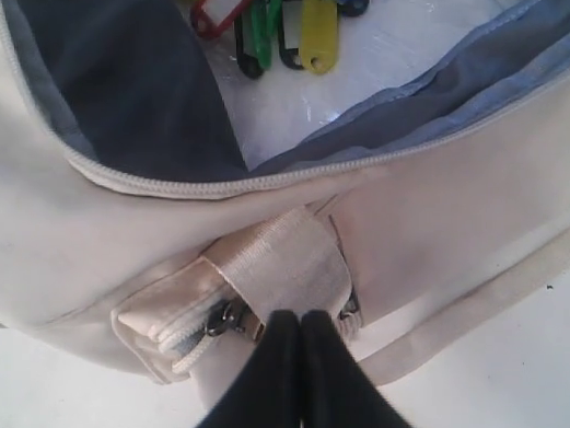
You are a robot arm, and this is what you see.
Do you have the key tags in sight? Return a boolean.
Answer: True
Which is nearer to us in this shot, the spot at pixel (551, 276) or the spot at pixel (337, 199)?
Answer: The spot at pixel (337, 199).
is the spot at pixel (117, 272) closer than 20 centimetres to the camera
Return a boolean.
Answer: True
